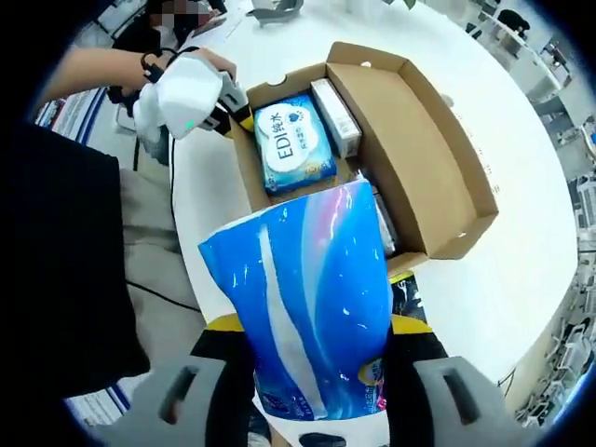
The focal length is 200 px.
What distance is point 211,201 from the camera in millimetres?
296

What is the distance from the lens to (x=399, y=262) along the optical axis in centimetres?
19.1

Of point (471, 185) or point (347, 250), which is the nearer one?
point (347, 250)

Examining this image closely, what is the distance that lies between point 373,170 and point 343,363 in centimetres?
22.4

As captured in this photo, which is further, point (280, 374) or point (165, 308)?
point (165, 308)

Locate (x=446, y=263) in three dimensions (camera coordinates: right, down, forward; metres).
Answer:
(0.210, 0.057, 0.255)

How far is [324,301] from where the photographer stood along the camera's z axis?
7.1cm

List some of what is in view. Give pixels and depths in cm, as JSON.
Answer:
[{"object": "wipes pack", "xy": [293, 144], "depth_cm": 23.0}, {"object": "dark printed sheet", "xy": [407, 291], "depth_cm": 25.5}, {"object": "soft blue plastic pack", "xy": [312, 298], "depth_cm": 7.2}]

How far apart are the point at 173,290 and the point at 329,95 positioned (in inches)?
15.10

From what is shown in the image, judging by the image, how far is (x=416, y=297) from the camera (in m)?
0.253

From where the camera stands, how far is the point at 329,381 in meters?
0.069

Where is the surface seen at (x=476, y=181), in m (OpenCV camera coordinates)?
(0.240, -0.068, 0.209)

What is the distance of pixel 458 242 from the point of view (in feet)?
0.577

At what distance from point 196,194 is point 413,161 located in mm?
338

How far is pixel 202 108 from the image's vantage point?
0.429ft

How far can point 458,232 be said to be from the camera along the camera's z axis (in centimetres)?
19.9
